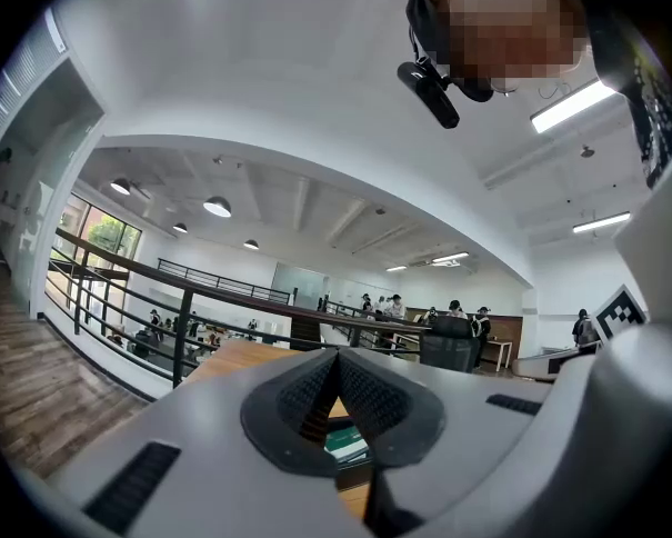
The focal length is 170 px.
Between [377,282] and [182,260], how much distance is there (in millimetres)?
7735

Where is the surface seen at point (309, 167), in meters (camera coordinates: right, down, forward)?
(-0.233, -0.888, 1.317)

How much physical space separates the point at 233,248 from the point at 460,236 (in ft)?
22.350

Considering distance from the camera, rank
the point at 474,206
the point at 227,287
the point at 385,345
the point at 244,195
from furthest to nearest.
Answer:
the point at 227,287
the point at 244,195
the point at 385,345
the point at 474,206

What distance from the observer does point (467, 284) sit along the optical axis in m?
4.496

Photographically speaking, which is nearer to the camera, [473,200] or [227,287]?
[473,200]

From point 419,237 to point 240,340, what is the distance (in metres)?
5.209

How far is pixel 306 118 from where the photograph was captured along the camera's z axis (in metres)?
1.329

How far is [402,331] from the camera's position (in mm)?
1361

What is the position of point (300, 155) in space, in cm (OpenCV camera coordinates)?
(-29.9, -95.7, 122.9)

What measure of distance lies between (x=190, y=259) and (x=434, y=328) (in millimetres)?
7536

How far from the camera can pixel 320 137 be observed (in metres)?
1.332

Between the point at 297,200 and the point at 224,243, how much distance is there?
339.5 cm

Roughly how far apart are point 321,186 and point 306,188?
0.433 meters

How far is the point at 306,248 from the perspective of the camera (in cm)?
641.5

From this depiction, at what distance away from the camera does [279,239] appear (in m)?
6.176

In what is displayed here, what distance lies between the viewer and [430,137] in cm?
186.1

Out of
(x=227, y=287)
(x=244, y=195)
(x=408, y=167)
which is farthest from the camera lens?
(x=227, y=287)

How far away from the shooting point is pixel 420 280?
20.059 feet

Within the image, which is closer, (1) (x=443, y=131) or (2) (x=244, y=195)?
(1) (x=443, y=131)

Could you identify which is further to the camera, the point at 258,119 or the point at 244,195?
the point at 244,195

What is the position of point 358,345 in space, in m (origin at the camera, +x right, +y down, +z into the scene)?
(0.172, 0.595, 1.234)

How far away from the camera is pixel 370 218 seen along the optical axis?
15.252ft
